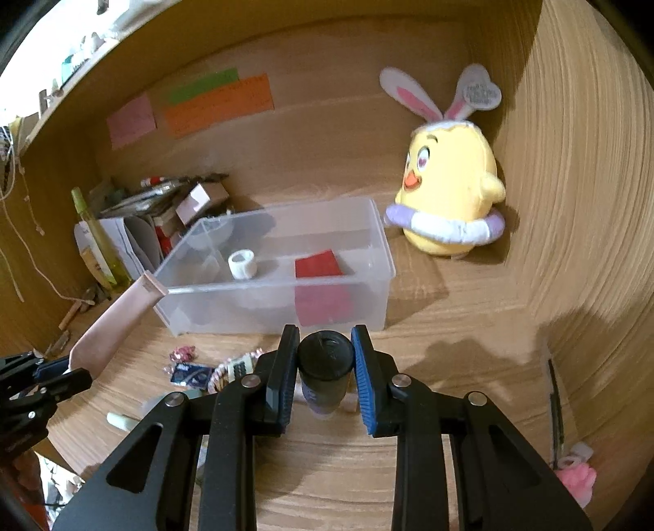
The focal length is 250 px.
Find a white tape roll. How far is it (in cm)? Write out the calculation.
Pixel: (242, 264)
Endpoints: (229, 268), (256, 261)
Size in the image = √((256 − 229)² + (268 − 261)²) = 28 px
Physical size ≈ 3.8 cm
Depth = focal length × physical size ÷ size in the image = 250 × 3.8 ÷ 28 = 33.9 cm
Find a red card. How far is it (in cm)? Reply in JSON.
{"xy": [318, 263], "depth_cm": 33.3}
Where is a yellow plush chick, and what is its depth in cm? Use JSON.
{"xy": [447, 191], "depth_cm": 24.2}
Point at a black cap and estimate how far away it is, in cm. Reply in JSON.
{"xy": [324, 367], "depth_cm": 10.1}
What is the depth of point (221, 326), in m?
0.26
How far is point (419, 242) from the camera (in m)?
0.29
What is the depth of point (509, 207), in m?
0.25
